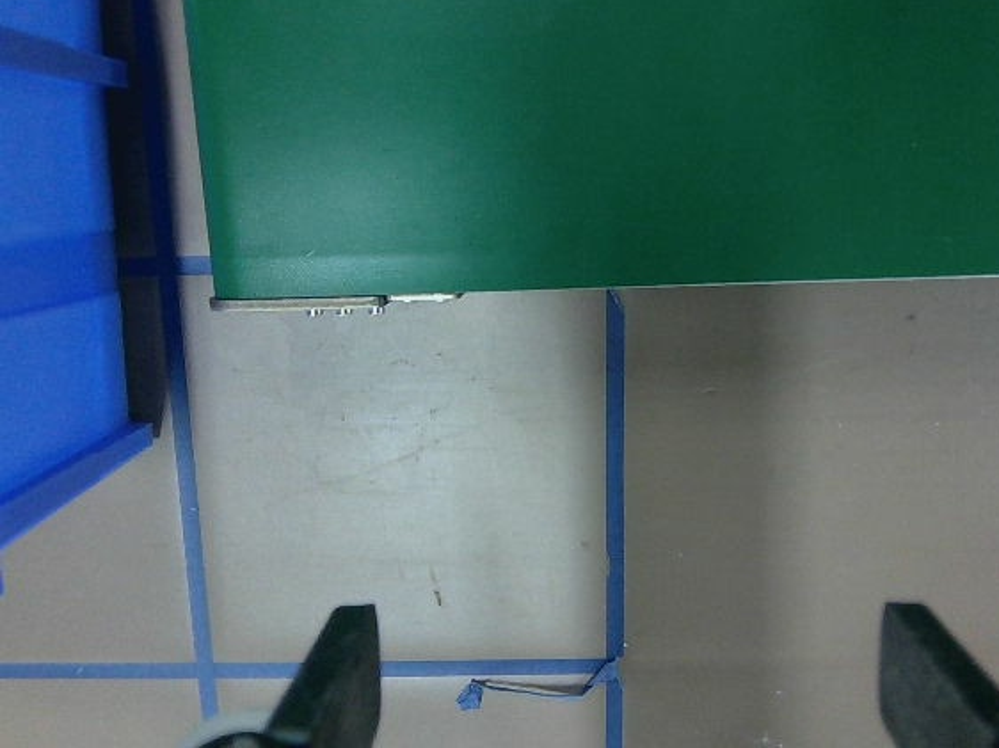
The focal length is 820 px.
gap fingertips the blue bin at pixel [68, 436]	34 cm
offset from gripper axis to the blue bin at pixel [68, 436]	25 cm left / 2 cm down
